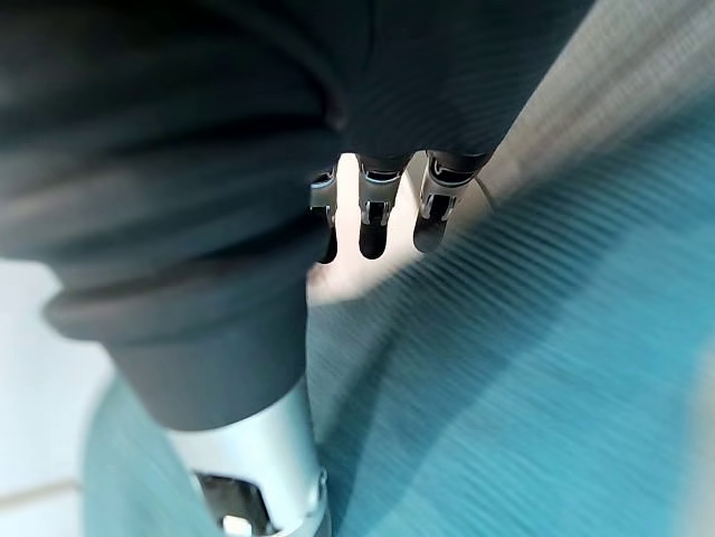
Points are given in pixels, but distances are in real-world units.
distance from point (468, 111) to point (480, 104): 0.3 cm.
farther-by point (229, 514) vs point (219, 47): 4.0 cm.
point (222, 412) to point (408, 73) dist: 7.9 cm.
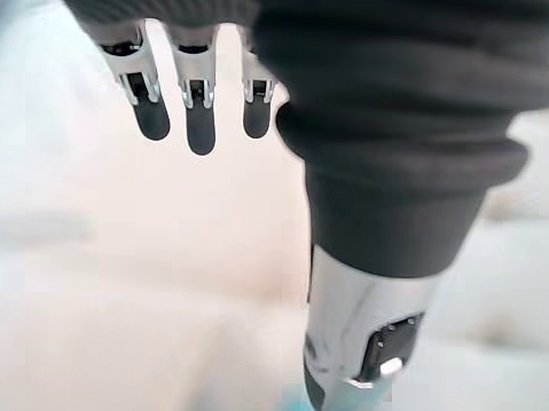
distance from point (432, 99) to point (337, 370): 6.0 cm.
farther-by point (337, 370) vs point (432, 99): 3.2 cm.
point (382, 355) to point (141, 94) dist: 12.3 cm.
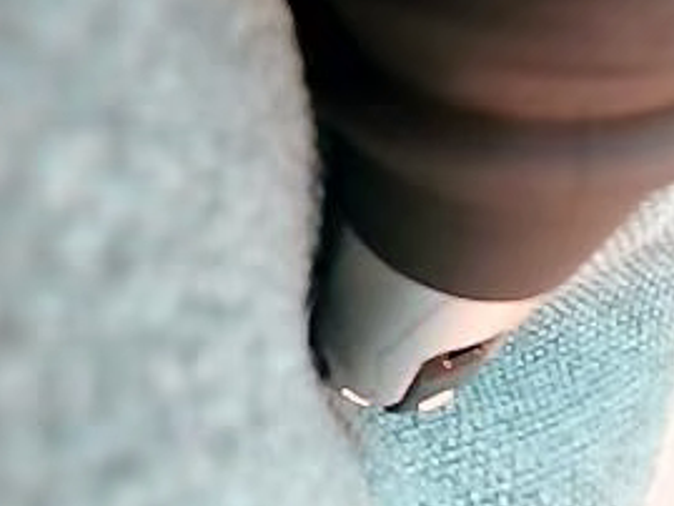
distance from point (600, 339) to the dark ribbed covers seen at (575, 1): 7.0 cm.
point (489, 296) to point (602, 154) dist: 1.8 cm.
